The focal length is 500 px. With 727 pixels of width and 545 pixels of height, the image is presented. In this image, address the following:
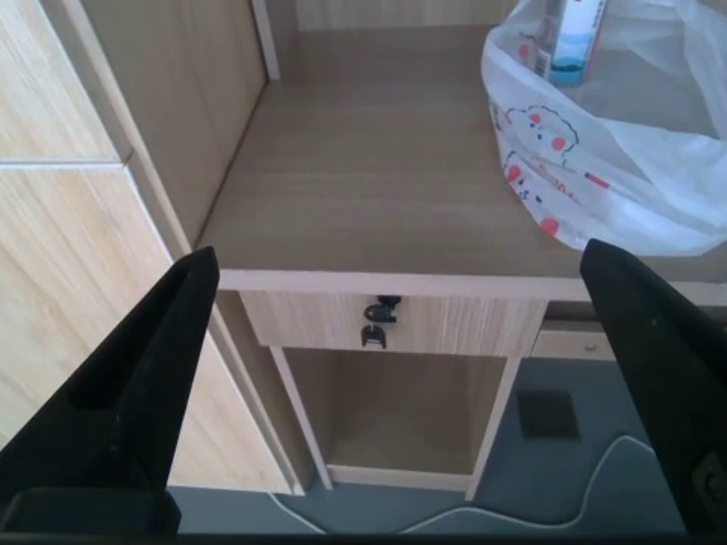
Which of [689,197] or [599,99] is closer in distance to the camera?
[689,197]

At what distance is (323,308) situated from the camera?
0.484 metres

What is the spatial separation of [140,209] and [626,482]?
1.017 meters

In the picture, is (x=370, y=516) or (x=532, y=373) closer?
(x=370, y=516)

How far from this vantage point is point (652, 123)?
0.510m

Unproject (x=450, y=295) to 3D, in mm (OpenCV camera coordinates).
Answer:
(76, 21, 434)

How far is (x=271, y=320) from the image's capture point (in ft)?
1.670

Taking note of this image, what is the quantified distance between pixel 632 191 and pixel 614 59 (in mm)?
278

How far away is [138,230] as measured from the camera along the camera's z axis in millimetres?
410

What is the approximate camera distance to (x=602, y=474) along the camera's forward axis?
984mm

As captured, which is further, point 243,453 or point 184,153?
point 243,453

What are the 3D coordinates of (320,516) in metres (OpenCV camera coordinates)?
(-0.082, 0.468, 0.936)

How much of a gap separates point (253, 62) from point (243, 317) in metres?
0.302

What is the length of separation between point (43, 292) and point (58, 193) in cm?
14.9

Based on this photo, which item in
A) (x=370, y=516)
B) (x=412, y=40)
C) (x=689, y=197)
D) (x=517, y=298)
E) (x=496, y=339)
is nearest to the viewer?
(x=689, y=197)

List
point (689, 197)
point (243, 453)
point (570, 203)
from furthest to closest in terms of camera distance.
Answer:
point (243, 453) → point (570, 203) → point (689, 197)

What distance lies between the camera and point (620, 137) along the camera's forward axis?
1.201 ft

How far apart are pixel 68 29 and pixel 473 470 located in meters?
0.810

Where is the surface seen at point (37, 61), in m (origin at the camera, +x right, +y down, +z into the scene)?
(-0.202, -0.131, 0.304)

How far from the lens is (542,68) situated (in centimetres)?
51.6

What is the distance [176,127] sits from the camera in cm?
41.6

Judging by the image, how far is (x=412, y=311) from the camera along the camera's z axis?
1.571 ft

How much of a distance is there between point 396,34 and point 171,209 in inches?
18.02
